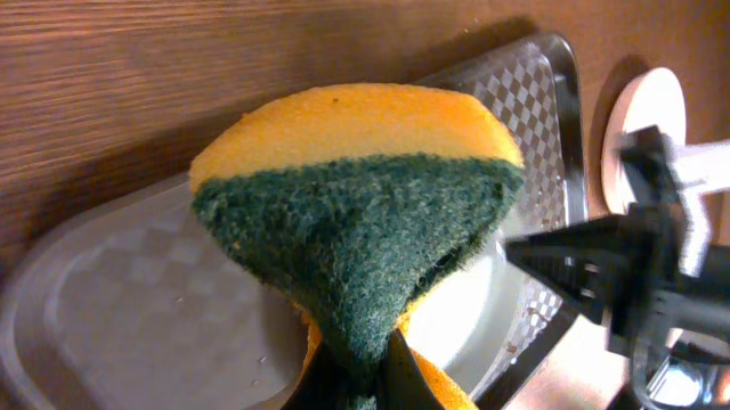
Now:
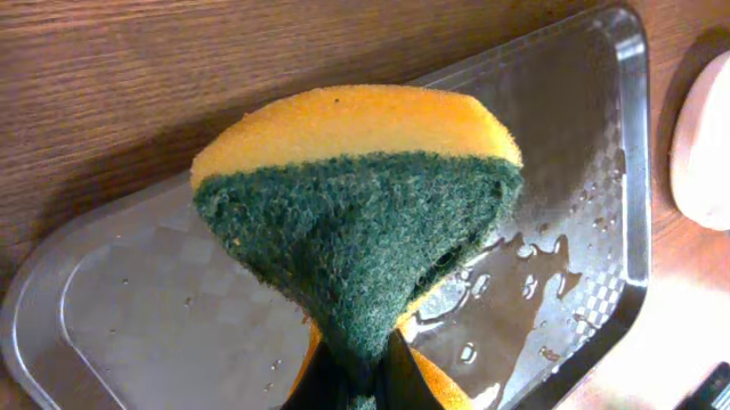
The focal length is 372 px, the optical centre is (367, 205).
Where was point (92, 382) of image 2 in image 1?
[78, 386]
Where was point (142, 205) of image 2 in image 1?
[133, 207]
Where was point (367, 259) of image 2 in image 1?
moved
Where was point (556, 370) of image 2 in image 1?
[514, 361]
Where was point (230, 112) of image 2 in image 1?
[222, 118]
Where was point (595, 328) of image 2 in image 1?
[547, 320]
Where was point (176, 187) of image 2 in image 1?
[167, 189]
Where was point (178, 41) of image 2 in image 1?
[171, 53]
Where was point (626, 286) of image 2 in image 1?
hidden
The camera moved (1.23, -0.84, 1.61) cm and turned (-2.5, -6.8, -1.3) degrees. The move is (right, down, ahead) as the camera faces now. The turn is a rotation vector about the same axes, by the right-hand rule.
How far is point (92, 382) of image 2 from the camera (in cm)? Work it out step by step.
Match in image 1: (78, 386)
Lens distortion: small
With the camera's turn undone = (78, 386) rotated by (2.5, 6.8, 1.3) degrees = (144, 348)
Shift in x = 144 - 92 = 52 px
Pixels from centre = 144 - 367 = -223 px
Depth = (focal length × move right - pixels from centre × move ahead) / shift = (372 × 1.23 - (-223) × 1.61) / 52 = (457.56 - (-359.03)) / 52 = 816.59 / 52 = 15.7 cm
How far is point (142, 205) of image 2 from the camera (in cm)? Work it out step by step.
Match in image 1: (133, 207)
Lens distortion: small
With the camera's turn undone = (133, 207) rotated by (2.5, 6.8, 1.3) degrees = (191, 187)
Shift in x = 191 - 142 = 49 px
Pixels from centre = 191 - 367 = -176 px
Depth = (focal length × move right - pixels from centre × move ahead) / shift = (372 × 1.23 - (-176) × 1.61) / 49 = (457.56 - (-283.36)) / 49 = 740.92 / 49 = 15.1 cm
